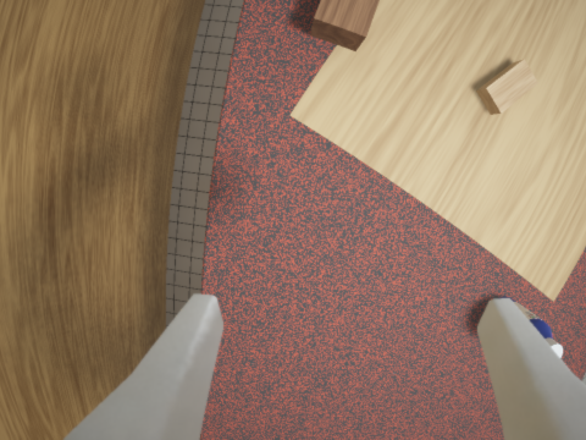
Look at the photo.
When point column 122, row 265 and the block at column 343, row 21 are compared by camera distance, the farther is point column 122, row 265.
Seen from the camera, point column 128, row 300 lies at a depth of 29 inches.
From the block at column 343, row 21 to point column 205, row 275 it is 10 inches.
